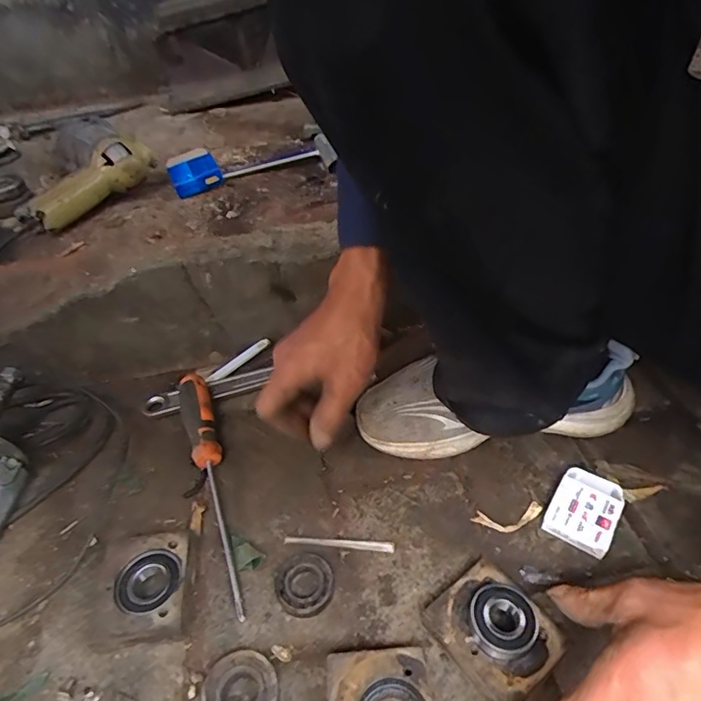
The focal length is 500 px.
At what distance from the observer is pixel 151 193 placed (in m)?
0.60

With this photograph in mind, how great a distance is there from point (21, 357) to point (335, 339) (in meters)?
0.39

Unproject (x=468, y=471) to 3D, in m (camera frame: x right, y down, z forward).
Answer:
(0.113, 0.116, 0.481)

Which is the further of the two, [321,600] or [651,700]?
[321,600]

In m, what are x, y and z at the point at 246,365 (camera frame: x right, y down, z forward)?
(-0.123, 0.018, 0.598)

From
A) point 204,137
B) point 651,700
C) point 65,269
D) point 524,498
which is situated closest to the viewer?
point 651,700

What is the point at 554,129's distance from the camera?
7.06 inches

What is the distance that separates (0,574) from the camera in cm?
43.5

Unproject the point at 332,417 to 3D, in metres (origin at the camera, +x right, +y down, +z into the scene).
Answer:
(-0.015, 0.054, 0.406)

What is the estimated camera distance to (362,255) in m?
0.40

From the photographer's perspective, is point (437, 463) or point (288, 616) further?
point (437, 463)

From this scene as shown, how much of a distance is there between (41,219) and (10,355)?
0.15 meters

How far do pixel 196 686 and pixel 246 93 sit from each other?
2.609 feet

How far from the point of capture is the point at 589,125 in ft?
0.57

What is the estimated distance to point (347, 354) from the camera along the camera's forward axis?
1.276 ft

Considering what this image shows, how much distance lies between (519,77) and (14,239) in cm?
57.8

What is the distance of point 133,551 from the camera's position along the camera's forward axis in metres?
0.41

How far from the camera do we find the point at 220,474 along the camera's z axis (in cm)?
48.9

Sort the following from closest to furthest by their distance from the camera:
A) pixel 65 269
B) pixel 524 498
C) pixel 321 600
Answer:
1. pixel 321 600
2. pixel 524 498
3. pixel 65 269

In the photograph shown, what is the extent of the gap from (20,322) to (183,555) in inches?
12.64

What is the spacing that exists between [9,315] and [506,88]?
555mm

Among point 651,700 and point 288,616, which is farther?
point 288,616

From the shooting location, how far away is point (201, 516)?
460mm
